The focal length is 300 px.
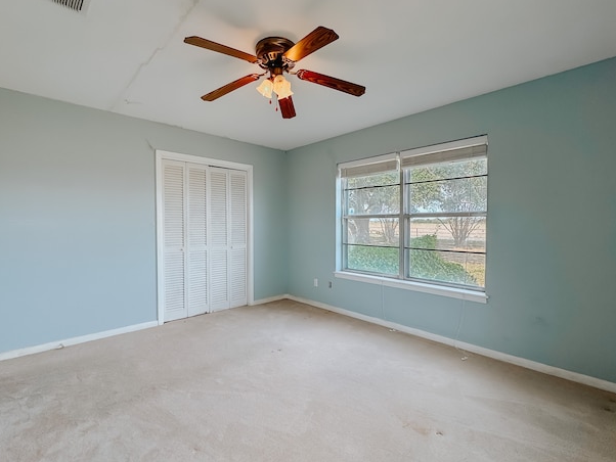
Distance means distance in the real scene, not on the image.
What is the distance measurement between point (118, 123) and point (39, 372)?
2545mm

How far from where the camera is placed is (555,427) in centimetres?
186

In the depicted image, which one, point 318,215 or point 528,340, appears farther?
point 318,215

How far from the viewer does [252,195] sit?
4582mm

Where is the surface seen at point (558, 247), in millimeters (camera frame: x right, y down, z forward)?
(2053, 139, 2520)

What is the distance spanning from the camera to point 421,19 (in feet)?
6.11

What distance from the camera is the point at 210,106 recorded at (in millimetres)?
3141

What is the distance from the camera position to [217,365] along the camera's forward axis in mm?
2655

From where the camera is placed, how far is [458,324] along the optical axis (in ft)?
10.0

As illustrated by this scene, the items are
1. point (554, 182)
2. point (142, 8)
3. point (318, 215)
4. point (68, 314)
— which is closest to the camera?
point (142, 8)

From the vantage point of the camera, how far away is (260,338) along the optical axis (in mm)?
3267

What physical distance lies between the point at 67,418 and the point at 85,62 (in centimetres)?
253

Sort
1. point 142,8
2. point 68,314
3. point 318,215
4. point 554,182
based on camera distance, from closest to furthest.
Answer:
1. point 142,8
2. point 554,182
3. point 68,314
4. point 318,215

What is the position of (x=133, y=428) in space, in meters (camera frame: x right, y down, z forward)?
(-1.06, 1.21, 1.82)

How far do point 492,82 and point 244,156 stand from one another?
10.3ft

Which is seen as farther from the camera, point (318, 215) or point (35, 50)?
point (318, 215)

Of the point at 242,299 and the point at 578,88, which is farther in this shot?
the point at 242,299

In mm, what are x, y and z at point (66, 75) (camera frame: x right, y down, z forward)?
(-1999, -1288, 2496)

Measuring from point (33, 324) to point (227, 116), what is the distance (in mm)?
2851

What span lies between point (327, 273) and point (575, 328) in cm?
267

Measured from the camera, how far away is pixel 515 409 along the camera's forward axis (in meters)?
2.05

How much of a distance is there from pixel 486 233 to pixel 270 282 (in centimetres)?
310

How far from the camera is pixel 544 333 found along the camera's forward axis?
8.46ft
